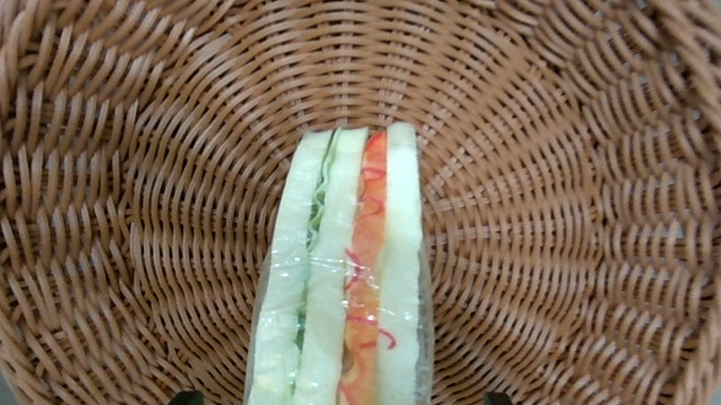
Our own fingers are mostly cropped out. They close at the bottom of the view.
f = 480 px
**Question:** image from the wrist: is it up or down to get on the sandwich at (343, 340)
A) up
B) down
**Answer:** A)

